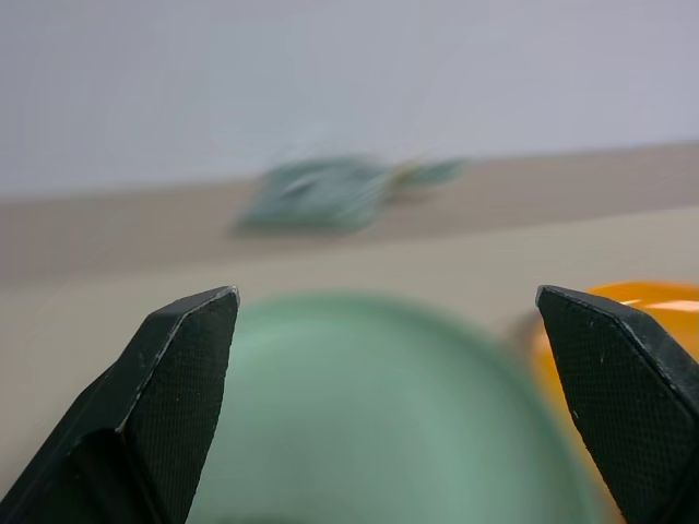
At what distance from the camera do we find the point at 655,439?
0.063 metres

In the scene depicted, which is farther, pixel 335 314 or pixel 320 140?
pixel 320 140

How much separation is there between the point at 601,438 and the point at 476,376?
0.138 metres

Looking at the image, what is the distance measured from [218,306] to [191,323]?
1.4 cm

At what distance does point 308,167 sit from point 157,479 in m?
0.434

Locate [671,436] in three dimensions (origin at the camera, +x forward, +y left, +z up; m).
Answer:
(0.060, -0.046, -0.024)

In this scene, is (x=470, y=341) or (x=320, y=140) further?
(x=320, y=140)

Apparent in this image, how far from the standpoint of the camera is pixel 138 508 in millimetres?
62

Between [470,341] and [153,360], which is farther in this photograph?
[470,341]

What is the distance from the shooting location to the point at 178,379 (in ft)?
0.231

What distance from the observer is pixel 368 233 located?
0.372 m

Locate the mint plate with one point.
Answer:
[382,425]

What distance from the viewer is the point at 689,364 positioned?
0.211 feet

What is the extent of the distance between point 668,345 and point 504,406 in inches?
5.43

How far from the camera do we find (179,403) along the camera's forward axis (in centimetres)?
7.0

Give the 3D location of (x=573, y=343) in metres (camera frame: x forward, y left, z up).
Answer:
(0.085, -0.045, -0.016)

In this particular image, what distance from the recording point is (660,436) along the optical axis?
62 millimetres

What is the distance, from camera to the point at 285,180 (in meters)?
0.469
